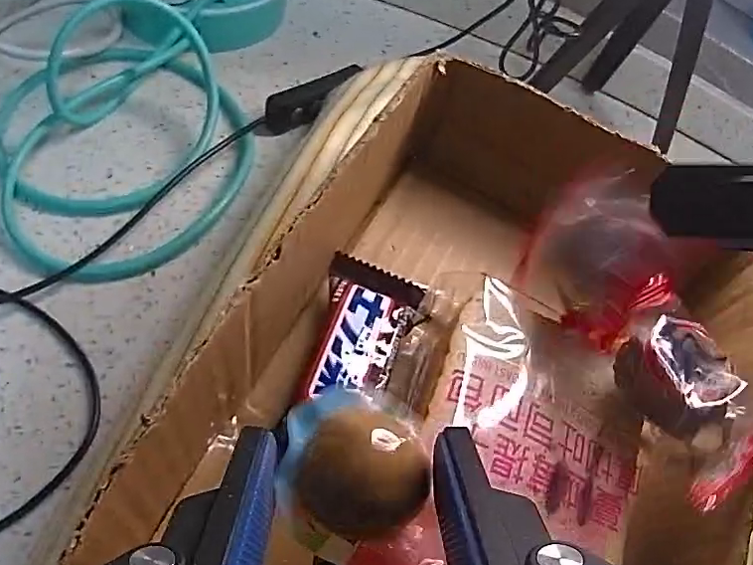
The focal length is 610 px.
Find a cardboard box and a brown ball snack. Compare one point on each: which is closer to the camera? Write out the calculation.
Cardboard box: at (463, 161), depth ~ 27.6 cm
Brown ball snack: at (364, 479), depth ~ 11.1 cm
Comparison: 11.1 < 27.6
Closer: brown ball snack
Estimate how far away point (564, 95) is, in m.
0.422
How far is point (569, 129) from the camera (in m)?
0.243
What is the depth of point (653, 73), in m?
0.408
